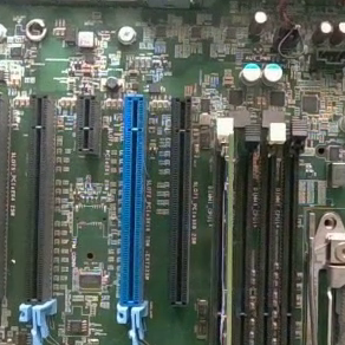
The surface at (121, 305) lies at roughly 20 cm from the camera.
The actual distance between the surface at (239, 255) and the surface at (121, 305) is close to 6 cm.
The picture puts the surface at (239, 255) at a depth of 21 cm.
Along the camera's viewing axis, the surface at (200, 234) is 21 cm out.
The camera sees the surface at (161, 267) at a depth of 21 cm.
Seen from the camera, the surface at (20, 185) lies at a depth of 21 cm.
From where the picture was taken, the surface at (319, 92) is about 21 cm away.
